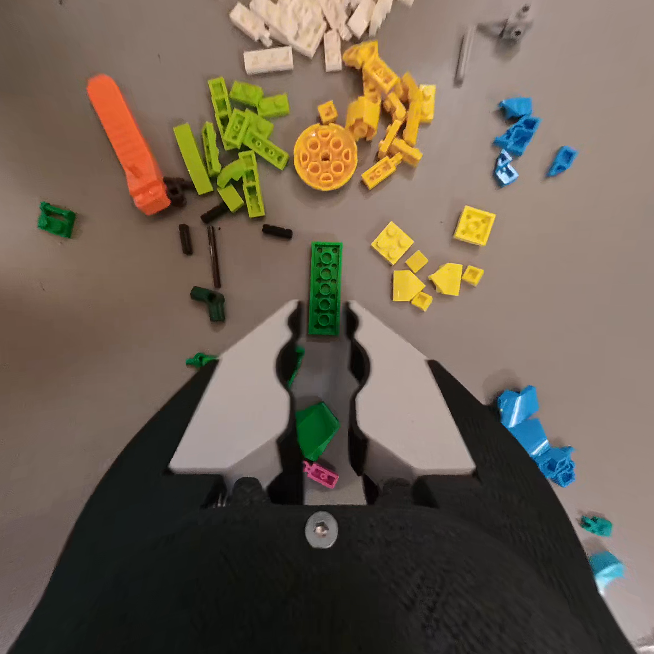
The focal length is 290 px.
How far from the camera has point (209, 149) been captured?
0.146 metres

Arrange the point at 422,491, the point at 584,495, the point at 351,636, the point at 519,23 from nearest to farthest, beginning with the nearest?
1. the point at 351,636
2. the point at 422,491
3. the point at 519,23
4. the point at 584,495

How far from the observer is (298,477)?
0.162 meters

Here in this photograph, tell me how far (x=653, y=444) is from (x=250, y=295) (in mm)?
232

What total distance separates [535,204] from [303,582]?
185 mm

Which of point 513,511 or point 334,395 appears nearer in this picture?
point 513,511

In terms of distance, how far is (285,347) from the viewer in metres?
0.101

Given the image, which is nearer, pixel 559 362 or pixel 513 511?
pixel 513 511

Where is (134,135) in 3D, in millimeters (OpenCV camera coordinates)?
(-98, -97, 148)

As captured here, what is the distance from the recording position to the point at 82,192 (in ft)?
0.510

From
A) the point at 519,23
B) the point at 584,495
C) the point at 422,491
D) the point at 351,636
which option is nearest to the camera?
the point at 351,636

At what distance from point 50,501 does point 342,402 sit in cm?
17.8

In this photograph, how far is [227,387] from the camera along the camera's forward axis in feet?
0.276

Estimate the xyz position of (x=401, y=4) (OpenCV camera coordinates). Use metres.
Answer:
(0.037, -0.161, 0.147)

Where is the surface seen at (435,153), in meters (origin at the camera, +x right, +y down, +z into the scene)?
(0.056, -0.089, 0.151)

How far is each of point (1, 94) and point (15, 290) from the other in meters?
0.103

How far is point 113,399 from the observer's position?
16.2cm

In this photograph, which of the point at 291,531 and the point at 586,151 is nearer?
the point at 291,531

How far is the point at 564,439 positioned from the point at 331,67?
22.9 cm

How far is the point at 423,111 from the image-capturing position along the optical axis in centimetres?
14.4

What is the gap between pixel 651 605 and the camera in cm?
16.2

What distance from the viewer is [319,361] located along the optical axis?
159 millimetres

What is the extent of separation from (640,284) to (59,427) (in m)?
0.325
